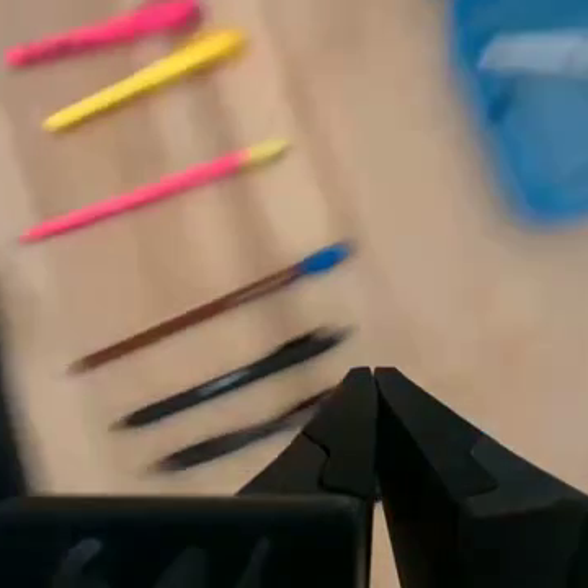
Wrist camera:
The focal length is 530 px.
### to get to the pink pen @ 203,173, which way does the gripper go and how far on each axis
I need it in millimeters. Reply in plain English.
Measured from the fingertips in the gripper frame, the pink pen @ 203,173 lies 78 millimeters to the left, 14 millimeters up and 218 millimeters forward.

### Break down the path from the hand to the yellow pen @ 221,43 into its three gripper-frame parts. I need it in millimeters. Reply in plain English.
To bring the fingertips to the yellow pen @ 221,43, the gripper must move 69 millimeters to the left, 86 millimeters up and 249 millimeters forward.

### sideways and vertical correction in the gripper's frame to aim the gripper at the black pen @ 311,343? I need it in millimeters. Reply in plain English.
To line the gripper up with the black pen @ 311,343 in its own frame, it should move 15 millimeters to the left and 71 millimeters down.

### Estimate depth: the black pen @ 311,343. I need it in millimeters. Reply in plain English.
The distance between the lens and the black pen @ 311,343 is 292 millimeters.

